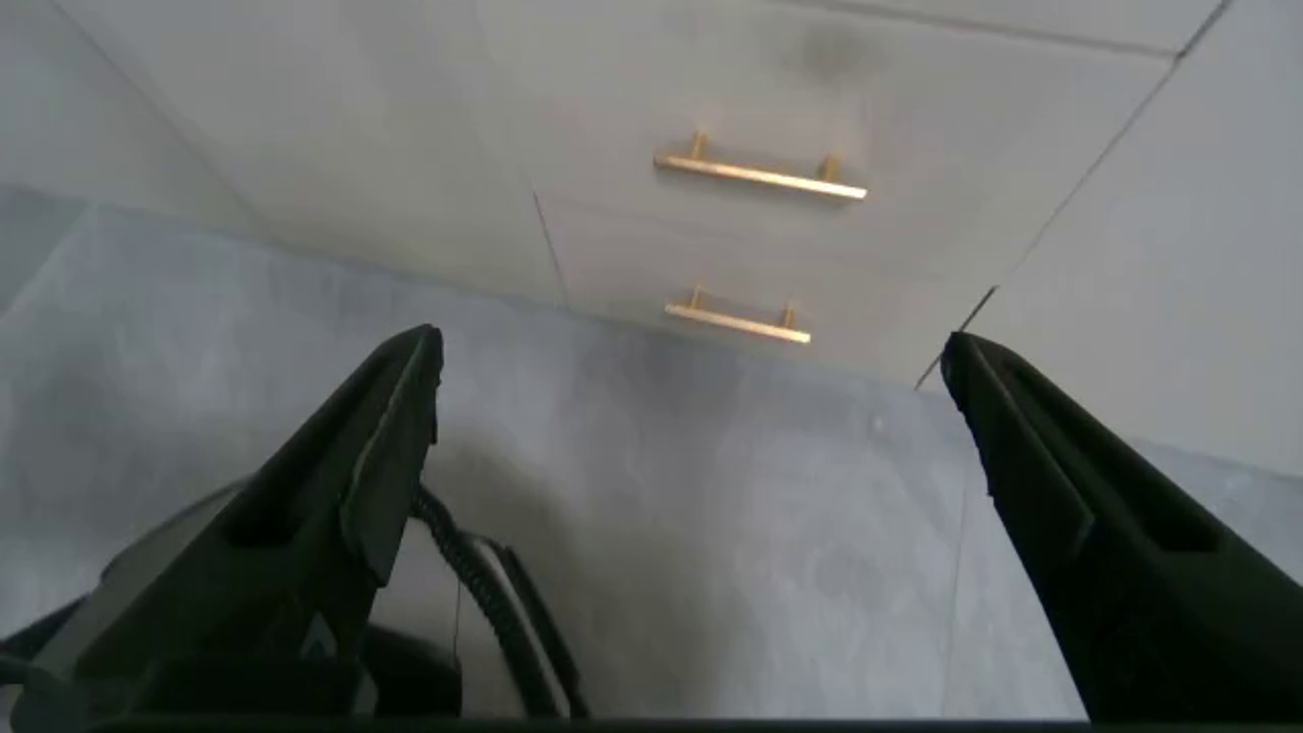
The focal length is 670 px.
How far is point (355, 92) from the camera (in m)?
0.529
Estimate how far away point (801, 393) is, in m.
0.814
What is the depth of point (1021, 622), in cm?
69.7
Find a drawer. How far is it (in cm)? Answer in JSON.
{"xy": [966, 121], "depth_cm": 38.6}
